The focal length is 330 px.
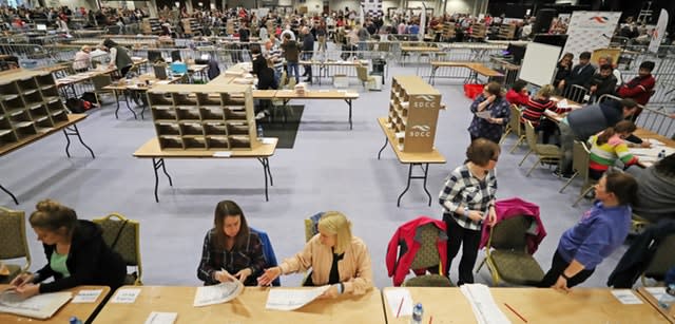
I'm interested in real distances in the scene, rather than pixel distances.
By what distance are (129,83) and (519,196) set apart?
8770mm

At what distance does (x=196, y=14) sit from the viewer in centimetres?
2284

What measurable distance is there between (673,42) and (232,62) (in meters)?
21.0

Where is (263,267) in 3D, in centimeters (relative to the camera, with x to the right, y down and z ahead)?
(-56, 80, 252)

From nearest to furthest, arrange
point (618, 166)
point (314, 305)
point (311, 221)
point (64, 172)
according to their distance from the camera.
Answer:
1. point (314, 305)
2. point (311, 221)
3. point (618, 166)
4. point (64, 172)

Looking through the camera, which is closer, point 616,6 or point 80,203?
point 80,203

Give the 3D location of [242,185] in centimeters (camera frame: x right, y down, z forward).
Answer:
(-148, 36, 517)

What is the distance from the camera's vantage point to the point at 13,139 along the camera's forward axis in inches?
186

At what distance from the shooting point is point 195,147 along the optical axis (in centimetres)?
468

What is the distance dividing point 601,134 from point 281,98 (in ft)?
18.0

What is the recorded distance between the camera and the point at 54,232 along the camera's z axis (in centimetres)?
212

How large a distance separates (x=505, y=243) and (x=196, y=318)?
260 centimetres

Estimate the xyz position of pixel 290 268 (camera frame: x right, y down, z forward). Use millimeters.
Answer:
(-337, 766, 2402)

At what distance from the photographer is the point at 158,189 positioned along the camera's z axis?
198 inches

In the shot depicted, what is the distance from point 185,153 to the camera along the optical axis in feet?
14.8

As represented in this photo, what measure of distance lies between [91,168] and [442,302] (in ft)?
19.8

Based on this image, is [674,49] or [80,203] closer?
[80,203]

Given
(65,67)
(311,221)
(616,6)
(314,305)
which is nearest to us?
(314,305)

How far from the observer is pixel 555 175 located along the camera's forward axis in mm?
5562

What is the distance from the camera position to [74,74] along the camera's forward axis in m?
9.38

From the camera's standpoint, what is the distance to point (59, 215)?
2100 millimetres

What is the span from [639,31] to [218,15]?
78.8 ft

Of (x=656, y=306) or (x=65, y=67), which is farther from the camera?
(x=65, y=67)
